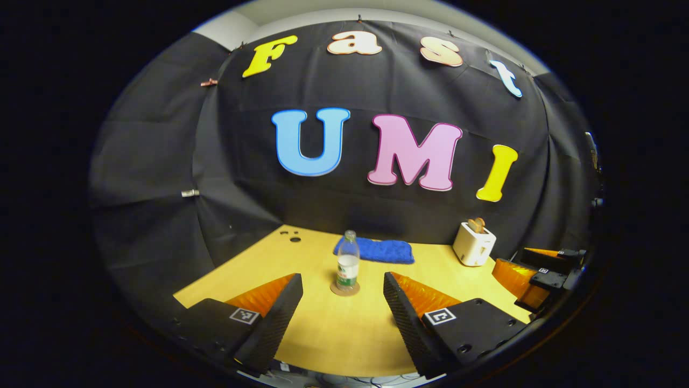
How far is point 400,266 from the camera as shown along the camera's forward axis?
1.980 feet

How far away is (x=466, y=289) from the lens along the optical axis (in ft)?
1.376

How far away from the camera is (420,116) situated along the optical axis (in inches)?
21.48

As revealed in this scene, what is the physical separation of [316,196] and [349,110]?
43.9 centimetres

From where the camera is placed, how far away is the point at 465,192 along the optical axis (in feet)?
2.036

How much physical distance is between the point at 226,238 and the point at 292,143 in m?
0.634

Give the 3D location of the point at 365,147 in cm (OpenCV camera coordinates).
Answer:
(8.1, -21.5, 63.8)

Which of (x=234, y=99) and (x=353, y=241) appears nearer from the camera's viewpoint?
(x=353, y=241)

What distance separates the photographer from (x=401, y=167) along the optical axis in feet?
2.054

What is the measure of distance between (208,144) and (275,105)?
419mm

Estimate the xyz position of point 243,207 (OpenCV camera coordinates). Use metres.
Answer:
(-0.526, 0.061, 0.782)

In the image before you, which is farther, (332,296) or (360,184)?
(360,184)

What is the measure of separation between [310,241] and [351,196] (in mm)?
298

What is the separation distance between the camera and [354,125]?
61.4 cm

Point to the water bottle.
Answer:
(347, 262)

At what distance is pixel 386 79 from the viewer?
513 mm

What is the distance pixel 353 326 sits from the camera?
0.324m
